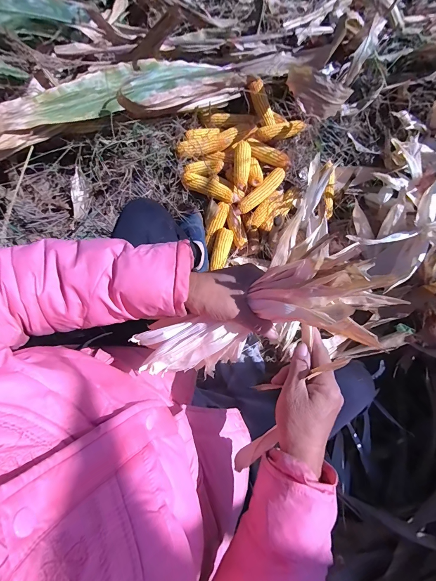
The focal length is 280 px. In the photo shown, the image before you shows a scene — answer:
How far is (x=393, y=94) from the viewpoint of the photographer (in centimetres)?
103.9

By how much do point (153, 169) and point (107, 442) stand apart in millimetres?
859

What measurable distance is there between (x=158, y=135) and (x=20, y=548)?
38.78 inches

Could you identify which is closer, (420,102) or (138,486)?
(138,486)

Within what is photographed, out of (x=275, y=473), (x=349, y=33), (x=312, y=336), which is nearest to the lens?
(x=275, y=473)

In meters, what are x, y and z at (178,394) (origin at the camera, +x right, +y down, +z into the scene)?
(-0.056, 0.149, 0.400)

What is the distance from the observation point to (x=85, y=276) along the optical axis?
0.283m

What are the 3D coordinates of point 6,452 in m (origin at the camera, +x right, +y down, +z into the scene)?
(-0.121, 0.093, 0.160)

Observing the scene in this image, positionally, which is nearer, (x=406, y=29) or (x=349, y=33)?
(x=349, y=33)

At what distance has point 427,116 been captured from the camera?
106.6 centimetres

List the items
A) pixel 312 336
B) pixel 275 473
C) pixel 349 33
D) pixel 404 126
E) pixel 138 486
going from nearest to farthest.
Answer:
pixel 138 486 → pixel 275 473 → pixel 312 336 → pixel 349 33 → pixel 404 126

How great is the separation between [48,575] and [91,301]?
20.5 cm

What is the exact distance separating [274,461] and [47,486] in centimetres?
19.5

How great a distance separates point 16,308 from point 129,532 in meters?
0.234

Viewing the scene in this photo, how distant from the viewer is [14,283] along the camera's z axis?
284 millimetres

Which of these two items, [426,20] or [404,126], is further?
[426,20]

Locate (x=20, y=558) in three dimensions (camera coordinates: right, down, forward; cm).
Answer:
(-9.2, 12.4, 12.9)

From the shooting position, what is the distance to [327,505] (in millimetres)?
248

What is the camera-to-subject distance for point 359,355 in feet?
2.624

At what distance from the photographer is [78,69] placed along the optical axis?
2.859 feet

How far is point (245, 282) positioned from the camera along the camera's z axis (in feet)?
0.930

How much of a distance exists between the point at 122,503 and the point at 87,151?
3.436 feet

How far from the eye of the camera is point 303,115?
99.8cm
